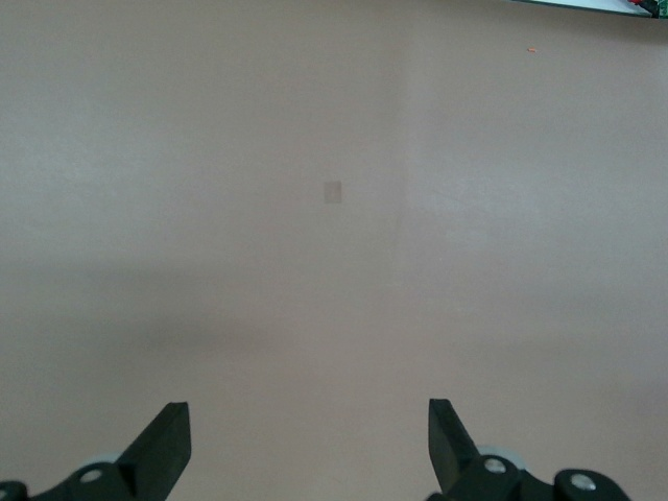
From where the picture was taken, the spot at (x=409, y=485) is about 60 centimeters away.
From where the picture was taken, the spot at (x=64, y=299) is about 55 centimeters away.
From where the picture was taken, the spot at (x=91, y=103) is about 53 centimeters away.
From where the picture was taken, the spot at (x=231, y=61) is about 53 centimeters away.
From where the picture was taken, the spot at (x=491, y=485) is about 10 centimeters away.
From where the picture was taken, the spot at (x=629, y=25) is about 56 centimeters away.
